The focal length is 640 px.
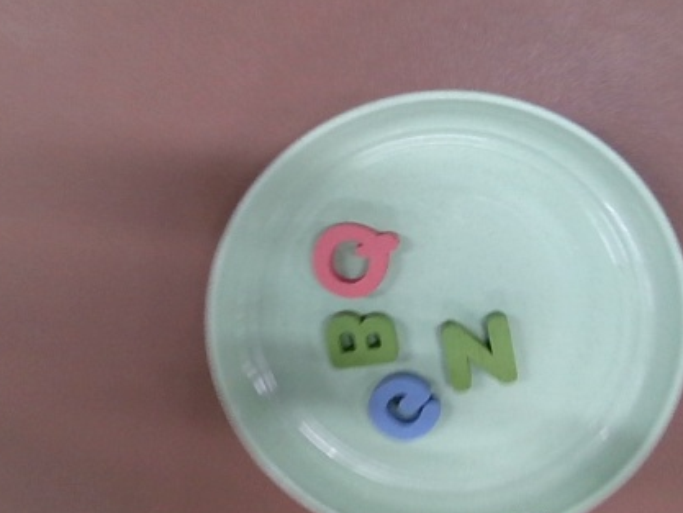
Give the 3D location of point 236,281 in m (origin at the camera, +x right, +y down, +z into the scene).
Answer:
(-0.044, 0.011, 0.272)

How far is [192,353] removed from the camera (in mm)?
302

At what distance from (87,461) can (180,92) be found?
0.624ft

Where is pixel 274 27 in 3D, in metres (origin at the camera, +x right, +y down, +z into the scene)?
(-0.027, -0.094, 0.268)

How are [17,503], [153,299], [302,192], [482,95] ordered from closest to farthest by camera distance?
[482,95] < [302,192] < [153,299] < [17,503]

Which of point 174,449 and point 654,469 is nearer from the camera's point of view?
point 654,469

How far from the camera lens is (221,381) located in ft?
0.901

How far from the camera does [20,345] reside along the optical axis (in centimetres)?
31.5

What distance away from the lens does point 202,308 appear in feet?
0.974

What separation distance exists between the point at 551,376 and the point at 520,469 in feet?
0.150

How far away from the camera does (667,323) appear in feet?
0.804

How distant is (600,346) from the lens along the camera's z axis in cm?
26.5

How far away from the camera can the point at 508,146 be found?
25.6cm

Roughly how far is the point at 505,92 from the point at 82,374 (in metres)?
0.236

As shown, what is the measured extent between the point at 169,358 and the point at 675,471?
0.242 meters

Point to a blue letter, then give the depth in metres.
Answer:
(403,405), 0.282 metres

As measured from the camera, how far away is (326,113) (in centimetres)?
27.1
